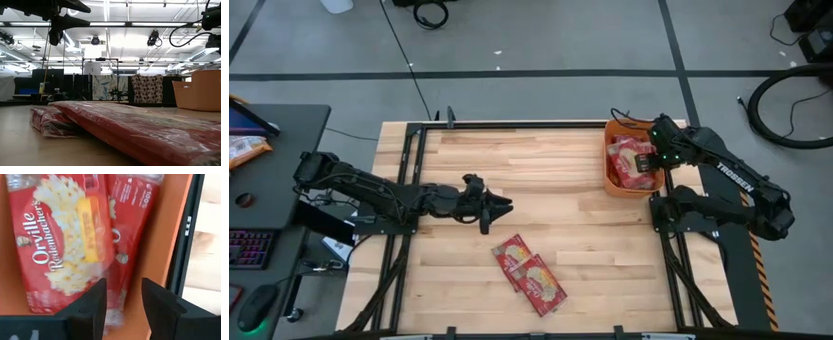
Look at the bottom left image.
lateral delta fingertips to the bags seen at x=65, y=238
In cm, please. Left by 5.7 cm.
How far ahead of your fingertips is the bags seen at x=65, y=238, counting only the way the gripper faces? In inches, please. 2.0 in.
